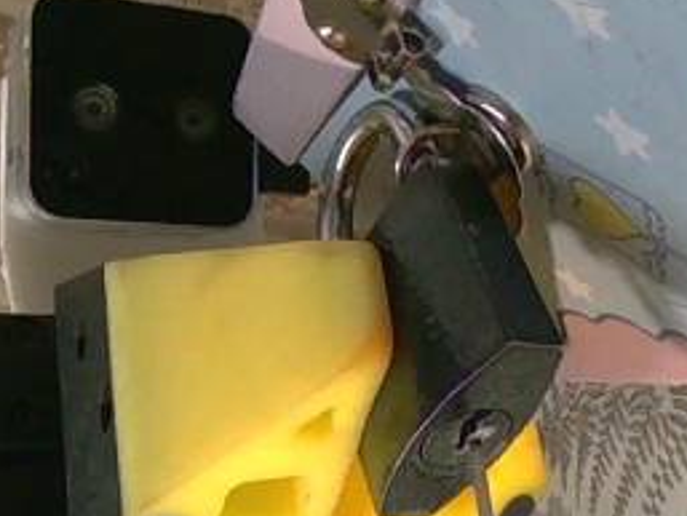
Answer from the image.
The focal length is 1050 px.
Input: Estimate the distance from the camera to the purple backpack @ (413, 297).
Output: I don't see any purple backpack in this image.
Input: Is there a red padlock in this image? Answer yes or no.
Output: no
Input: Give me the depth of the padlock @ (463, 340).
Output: about 10.6 cm
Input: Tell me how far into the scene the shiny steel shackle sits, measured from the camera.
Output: about 13.8 cm
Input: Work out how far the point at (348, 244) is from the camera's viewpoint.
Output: about 12.2 cm
